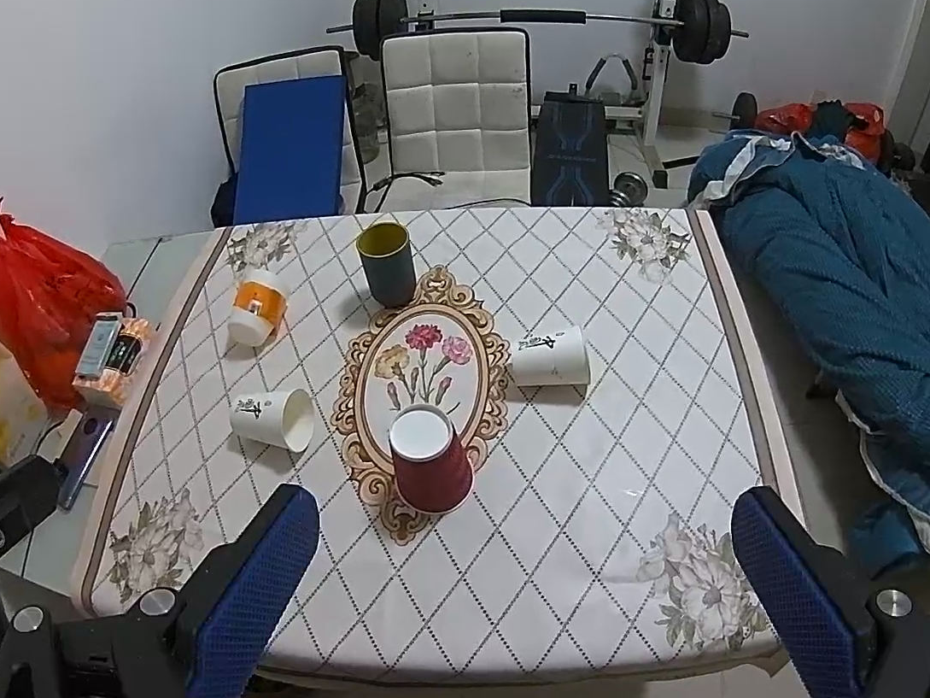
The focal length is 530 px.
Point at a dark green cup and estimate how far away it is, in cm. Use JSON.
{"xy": [385, 265], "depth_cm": 66.7}
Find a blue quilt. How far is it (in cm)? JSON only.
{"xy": [868, 308], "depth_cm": 119.9}
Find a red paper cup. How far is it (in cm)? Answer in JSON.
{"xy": [429, 459], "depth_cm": 47.7}
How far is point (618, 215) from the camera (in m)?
0.872
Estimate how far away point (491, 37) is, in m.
1.226
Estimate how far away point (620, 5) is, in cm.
203.3
